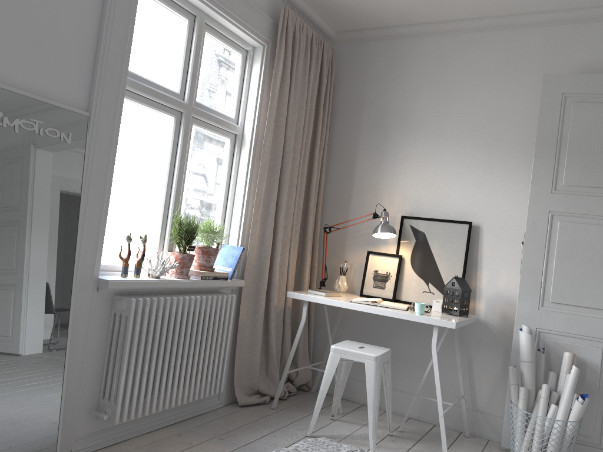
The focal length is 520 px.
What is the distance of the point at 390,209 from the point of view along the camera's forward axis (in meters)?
3.84

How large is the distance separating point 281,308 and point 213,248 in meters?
0.78

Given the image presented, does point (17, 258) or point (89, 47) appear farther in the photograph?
point (89, 47)

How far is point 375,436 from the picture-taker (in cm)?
287

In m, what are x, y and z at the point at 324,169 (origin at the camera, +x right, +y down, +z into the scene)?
(0.18, -0.42, 4.03)

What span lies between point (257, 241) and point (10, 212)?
1.64 m

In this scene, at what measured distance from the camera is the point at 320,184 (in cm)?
402

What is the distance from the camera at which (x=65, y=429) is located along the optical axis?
2340mm

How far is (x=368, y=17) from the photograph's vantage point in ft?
12.4

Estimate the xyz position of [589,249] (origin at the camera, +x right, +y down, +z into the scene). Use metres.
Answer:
(1.72, 0.15, 3.11)

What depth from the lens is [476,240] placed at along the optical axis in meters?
3.53

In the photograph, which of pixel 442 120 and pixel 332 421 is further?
pixel 442 120

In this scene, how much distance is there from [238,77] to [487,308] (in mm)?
2229

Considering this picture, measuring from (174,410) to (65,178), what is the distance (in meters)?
1.51

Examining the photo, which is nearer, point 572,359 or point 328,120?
point 572,359

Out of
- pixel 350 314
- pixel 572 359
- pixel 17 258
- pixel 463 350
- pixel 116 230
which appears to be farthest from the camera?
pixel 350 314

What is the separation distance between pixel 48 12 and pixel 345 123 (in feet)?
7.88

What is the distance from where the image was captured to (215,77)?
322 cm

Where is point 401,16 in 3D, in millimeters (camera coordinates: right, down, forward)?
(714, -1476, 3713)

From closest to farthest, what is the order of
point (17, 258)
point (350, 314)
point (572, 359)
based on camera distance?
point (17, 258) → point (572, 359) → point (350, 314)

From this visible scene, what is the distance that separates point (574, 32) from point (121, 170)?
115 inches

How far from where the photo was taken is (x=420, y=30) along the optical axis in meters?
3.80

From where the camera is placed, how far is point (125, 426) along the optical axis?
267 cm
